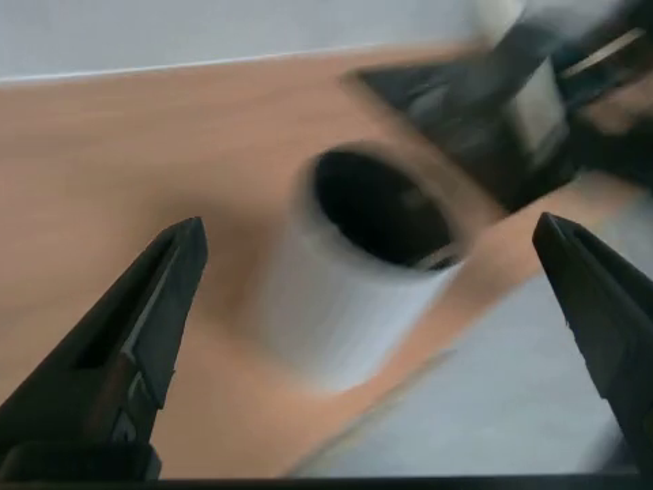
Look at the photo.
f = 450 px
Identify the one closer to the camera: the spot at (75,270) or the holder at pixel (355,285). the holder at pixel (355,285)
Give the 3D distance separating the spot at (25,360) and the holder at pixel (355,285). Roughly is fine. 29 centimeters
Could you estimate how far the spot at (434,120) is from the camera? Roughly is fine. 88 centimeters
